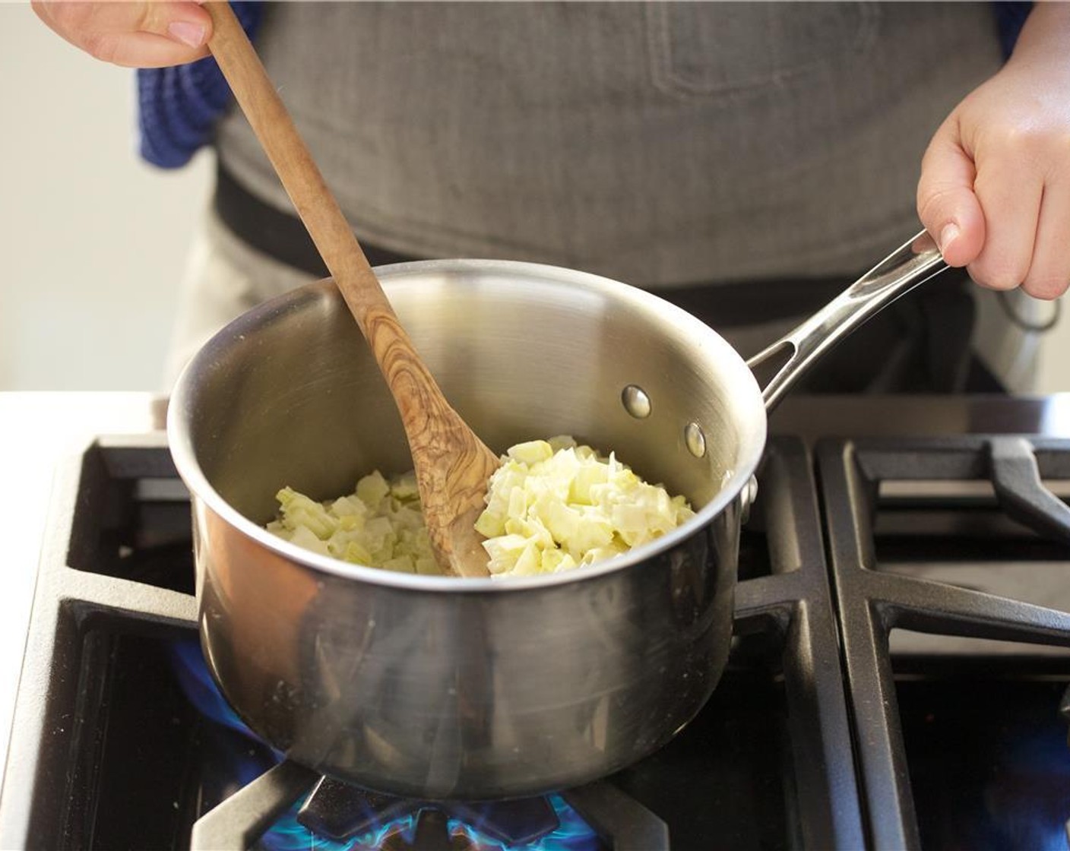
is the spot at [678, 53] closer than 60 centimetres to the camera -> Nope
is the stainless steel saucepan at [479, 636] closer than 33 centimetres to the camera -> Nope
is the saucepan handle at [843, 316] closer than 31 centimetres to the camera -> Nope
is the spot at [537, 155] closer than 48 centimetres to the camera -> Nope
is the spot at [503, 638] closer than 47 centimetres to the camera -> Nope
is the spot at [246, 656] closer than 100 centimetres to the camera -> Yep
